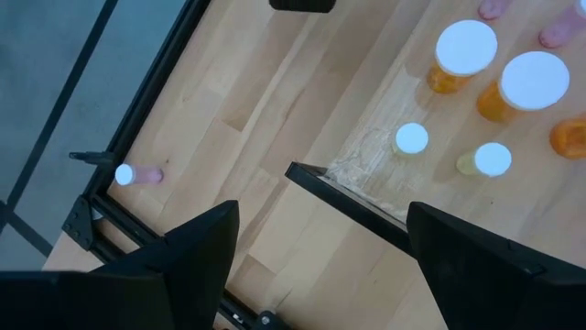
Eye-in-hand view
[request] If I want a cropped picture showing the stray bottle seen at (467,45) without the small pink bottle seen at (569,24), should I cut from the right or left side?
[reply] right
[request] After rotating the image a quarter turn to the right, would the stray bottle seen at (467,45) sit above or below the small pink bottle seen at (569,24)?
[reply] above
